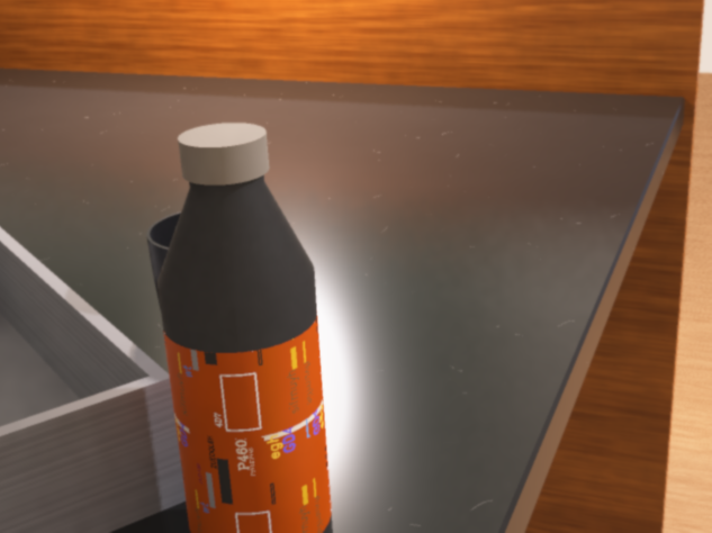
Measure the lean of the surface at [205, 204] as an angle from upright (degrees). 24
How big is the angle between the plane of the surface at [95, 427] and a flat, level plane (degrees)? 90
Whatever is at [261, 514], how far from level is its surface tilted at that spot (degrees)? 90
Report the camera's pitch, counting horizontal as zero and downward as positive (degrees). 23
